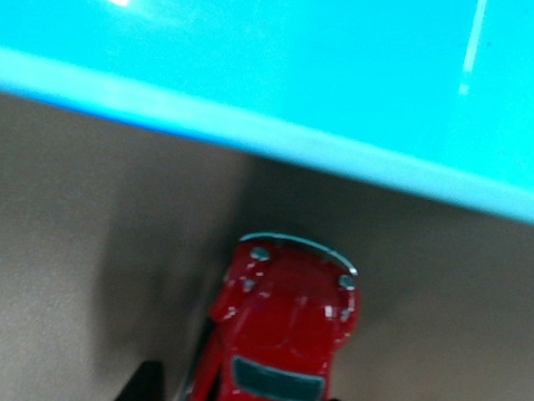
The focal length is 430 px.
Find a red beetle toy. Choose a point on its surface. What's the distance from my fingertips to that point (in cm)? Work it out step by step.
Where the fingertips would meet: at (247, 383), depth: about 16.4 cm
Red beetle toy: at (284, 311), depth: about 13.0 cm
Ahead = object depth - fingertip depth = 13.0 - 16.4 = -3.4 cm
Right of the fingertips: about 1.4 cm
Down from the fingertips: about -3.4 cm
Total distance = sqrt(ahead^2 + right^2 + down^2) = sqrt((-3.4)^2 + 1.4^2 + (-3.4)^2) = 5.0 cm
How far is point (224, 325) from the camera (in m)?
0.133
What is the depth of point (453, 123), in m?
0.161
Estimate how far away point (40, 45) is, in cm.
13.2
